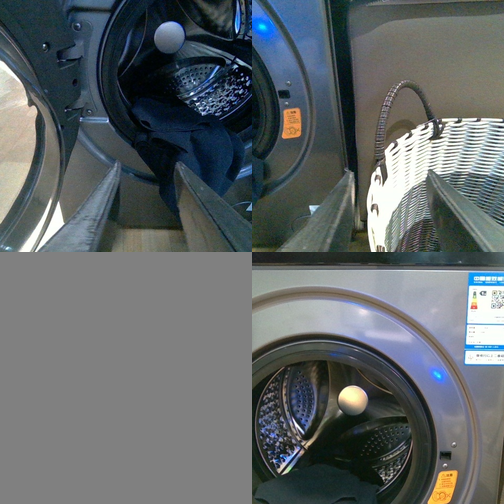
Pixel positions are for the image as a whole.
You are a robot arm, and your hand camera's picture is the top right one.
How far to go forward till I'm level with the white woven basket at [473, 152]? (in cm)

About 23.7 centimetres along the axis.

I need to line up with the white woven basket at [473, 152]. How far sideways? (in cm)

I'd say 18.6 centimetres to the right.

